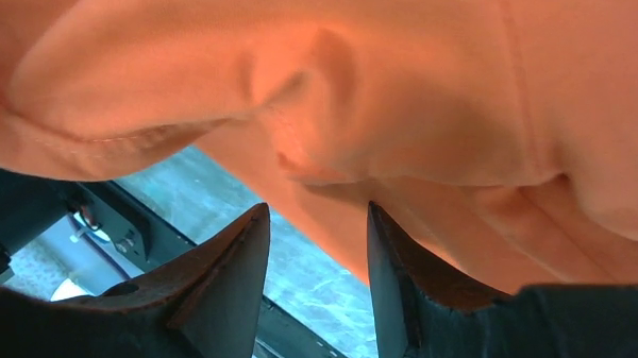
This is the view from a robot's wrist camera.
Aligning the TCP with the orange shirt at (x=408, y=36) requires a shift to the right.
